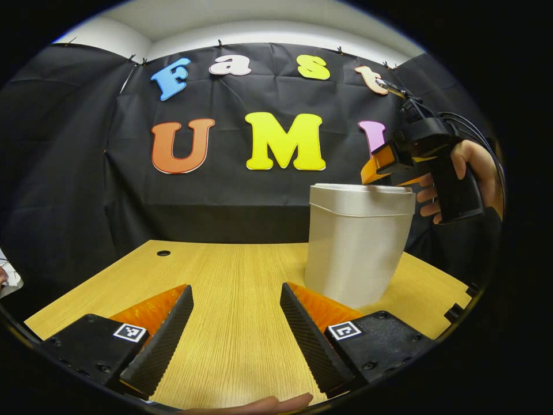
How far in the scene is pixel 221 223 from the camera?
70.2cm

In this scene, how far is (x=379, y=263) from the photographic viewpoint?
0.952 ft

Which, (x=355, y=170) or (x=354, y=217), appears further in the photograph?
(x=355, y=170)

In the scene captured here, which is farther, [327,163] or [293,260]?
[327,163]

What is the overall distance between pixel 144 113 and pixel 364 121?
1.055 m

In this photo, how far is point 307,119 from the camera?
728 mm

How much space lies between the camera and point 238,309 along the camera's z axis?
1.036 feet

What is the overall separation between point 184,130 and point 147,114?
0.242m

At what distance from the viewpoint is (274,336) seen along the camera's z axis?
0.799 ft

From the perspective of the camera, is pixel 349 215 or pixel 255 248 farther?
pixel 255 248

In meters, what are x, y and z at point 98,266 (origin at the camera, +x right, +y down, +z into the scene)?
(-0.782, 0.311, 0.492)

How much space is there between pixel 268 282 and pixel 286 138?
2.024 ft

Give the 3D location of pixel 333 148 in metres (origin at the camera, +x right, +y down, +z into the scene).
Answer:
(0.261, -0.289, 0.748)

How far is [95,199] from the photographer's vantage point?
51.2 centimetres

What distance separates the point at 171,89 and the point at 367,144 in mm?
989

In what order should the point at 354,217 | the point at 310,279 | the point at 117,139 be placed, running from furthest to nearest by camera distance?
the point at 117,139, the point at 310,279, the point at 354,217

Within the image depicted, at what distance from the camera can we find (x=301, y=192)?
28.86 inches

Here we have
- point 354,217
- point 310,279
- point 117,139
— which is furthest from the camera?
point 117,139

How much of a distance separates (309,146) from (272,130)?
16.8 centimetres

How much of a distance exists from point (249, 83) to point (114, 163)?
77.3 centimetres

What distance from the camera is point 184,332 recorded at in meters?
0.217

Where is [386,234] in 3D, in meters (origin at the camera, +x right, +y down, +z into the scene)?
(0.193, 0.050, 0.276)

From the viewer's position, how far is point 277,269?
51.0 cm
